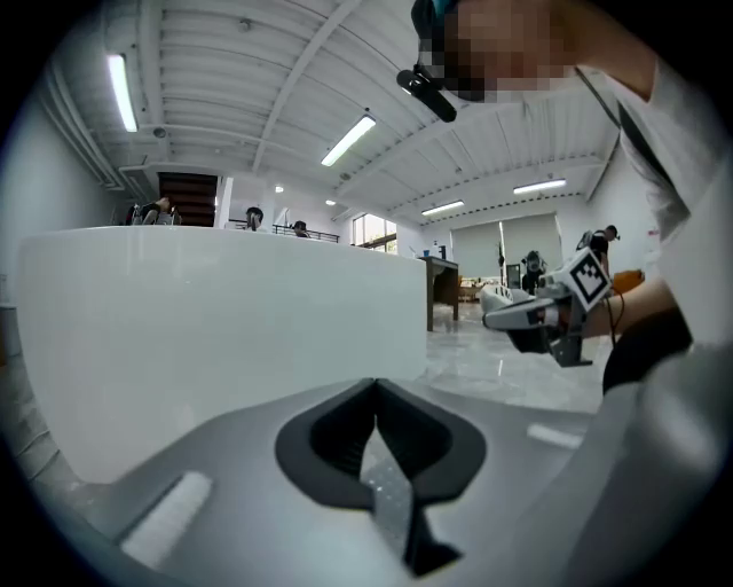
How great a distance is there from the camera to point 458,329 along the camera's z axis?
1.643m

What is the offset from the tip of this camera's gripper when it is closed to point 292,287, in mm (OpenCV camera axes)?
(-189, -65, 264)

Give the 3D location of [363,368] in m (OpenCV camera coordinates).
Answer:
(-0.027, 0.239, 0.514)

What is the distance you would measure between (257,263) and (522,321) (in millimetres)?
477

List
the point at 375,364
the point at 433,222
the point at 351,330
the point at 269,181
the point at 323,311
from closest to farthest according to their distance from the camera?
the point at 323,311
the point at 351,330
the point at 375,364
the point at 269,181
the point at 433,222

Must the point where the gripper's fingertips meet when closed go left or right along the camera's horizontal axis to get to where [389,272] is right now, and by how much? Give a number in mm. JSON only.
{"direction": "right", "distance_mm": 55}

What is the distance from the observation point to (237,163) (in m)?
2.176

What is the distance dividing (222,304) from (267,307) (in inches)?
3.54

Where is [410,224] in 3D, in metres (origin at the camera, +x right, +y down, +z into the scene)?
(1.117, -1.984, 4.794)

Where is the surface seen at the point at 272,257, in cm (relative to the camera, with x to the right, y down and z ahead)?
(-21.6, -7.5, 34.0)

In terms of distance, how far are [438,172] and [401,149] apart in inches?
46.21

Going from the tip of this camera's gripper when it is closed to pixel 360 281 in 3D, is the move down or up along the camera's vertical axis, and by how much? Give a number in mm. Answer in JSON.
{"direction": "up", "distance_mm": 85}

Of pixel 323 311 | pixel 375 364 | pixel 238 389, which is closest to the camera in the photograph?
pixel 238 389

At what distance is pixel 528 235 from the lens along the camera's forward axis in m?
3.484

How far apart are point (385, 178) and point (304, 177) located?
5.626 feet

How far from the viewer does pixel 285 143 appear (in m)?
2.108

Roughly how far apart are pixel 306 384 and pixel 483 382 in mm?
711

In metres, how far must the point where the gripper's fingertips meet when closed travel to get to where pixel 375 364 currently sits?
0.478

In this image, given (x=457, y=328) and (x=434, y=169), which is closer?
(x=457, y=328)

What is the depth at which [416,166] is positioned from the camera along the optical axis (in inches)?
113.44

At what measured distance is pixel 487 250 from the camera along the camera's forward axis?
4.149 m

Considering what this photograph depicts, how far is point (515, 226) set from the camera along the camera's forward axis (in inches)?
143.74

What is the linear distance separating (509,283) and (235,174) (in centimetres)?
653.8

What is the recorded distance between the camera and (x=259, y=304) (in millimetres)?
322

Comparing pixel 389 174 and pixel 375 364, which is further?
pixel 389 174

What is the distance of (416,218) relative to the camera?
465.5cm
